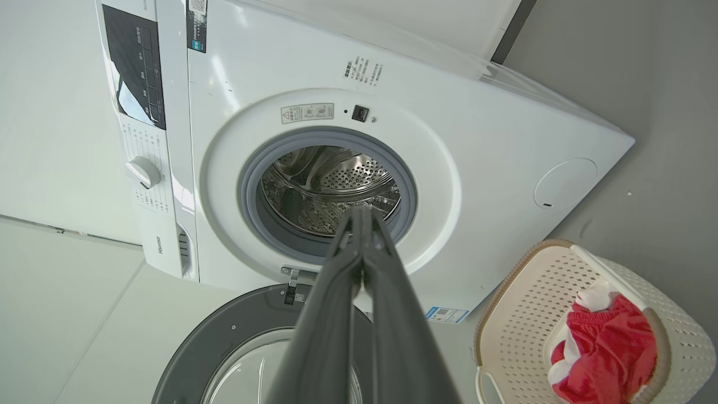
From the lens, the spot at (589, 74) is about 59 cm away.
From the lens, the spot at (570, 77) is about 64 cm away.
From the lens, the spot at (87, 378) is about 96 cm away.
